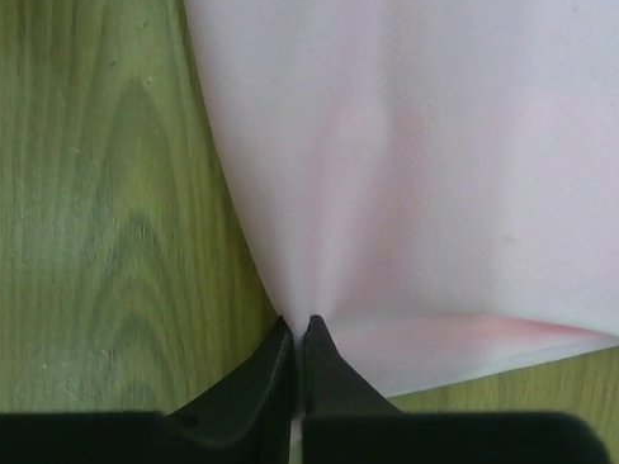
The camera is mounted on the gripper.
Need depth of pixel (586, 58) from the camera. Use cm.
14.1 centimetres.
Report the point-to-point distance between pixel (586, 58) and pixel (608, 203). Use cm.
4.3 centimetres.
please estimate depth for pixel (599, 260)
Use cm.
15.1 centimetres.
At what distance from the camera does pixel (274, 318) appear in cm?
15.2 centimetres.
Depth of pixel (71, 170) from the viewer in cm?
13.6 centimetres.
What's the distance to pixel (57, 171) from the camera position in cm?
13.6 centimetres.
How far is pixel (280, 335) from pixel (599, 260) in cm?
10.2 centimetres.
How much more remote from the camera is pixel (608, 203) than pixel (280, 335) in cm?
2.3 centimetres.
